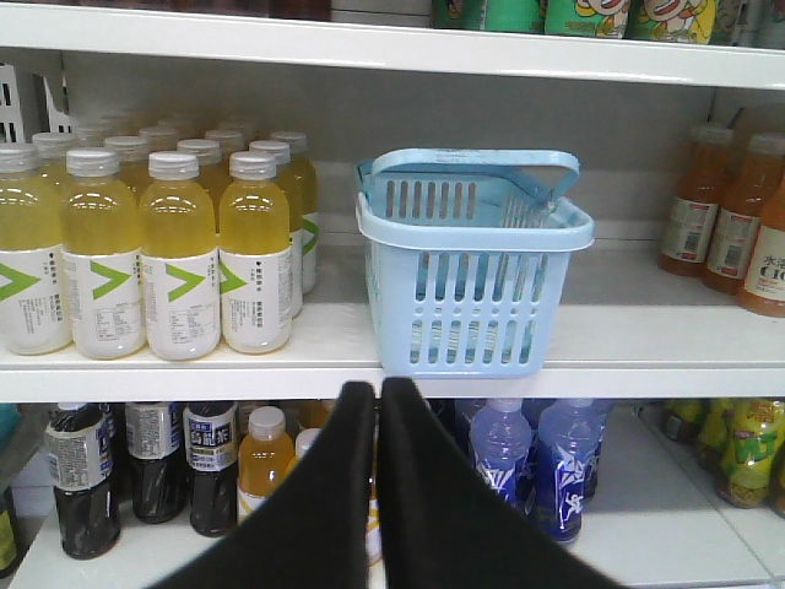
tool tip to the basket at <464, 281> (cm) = 40.2
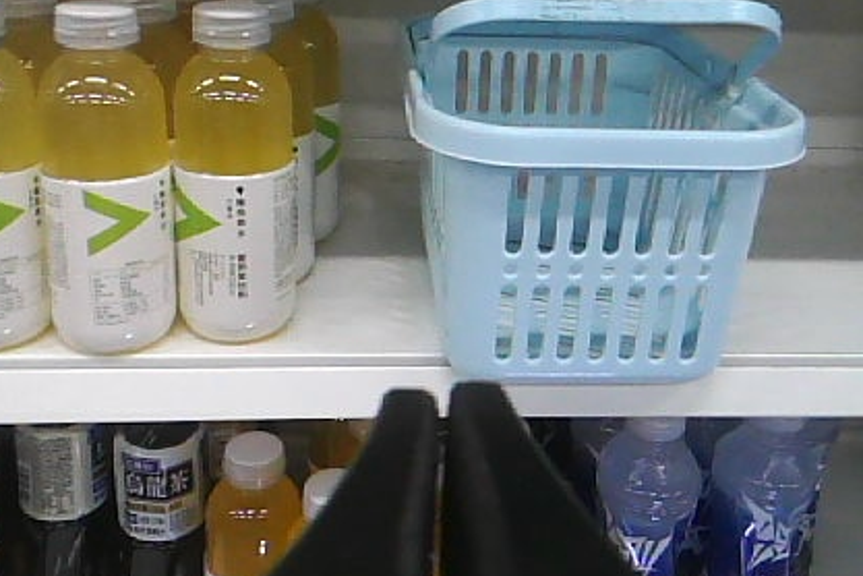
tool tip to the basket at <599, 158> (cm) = 36.8
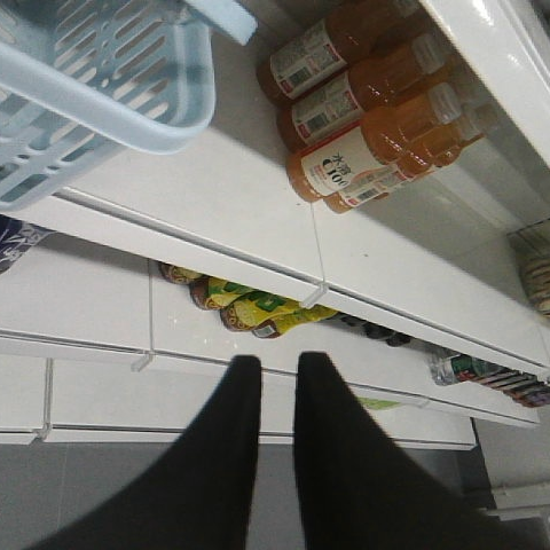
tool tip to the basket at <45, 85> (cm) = 17.6
